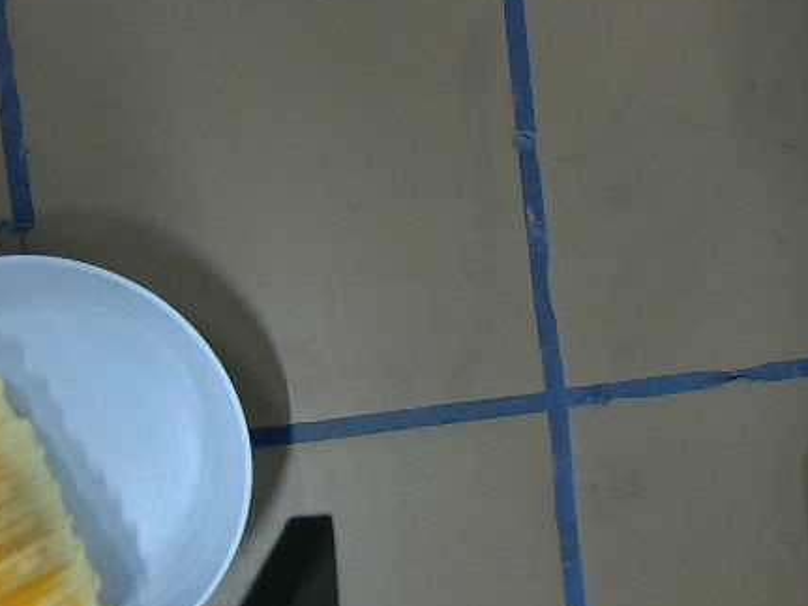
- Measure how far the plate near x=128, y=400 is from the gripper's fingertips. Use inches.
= 13.3
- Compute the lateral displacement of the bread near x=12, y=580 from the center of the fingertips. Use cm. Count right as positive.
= -23.8
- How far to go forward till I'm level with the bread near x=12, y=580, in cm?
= 20.4
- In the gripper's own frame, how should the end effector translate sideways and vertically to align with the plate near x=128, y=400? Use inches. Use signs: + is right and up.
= [-8.2, -2.5]
